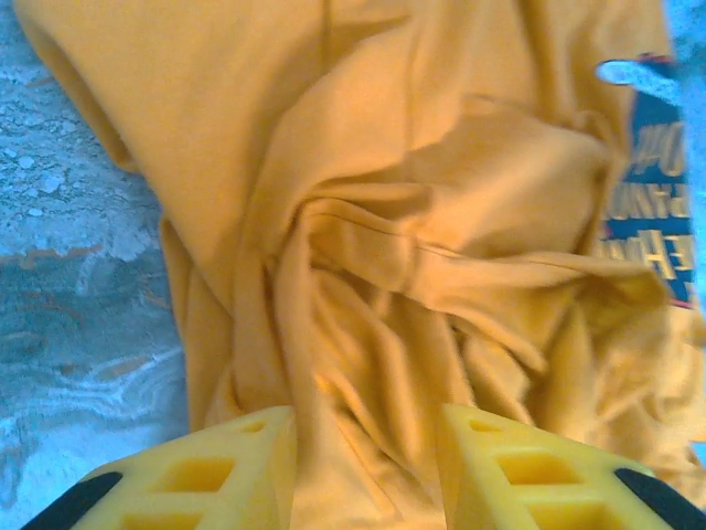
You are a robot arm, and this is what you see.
Prompt: To make the centring error on the dark graphic located at 651,199 worse, should the camera be rotated right or left?
Response: Left.

Prompt: Which way must the camera pan, left or right, for the dark graphic located at 651,199 to arrive at the middle of the frame?
Response: Right.

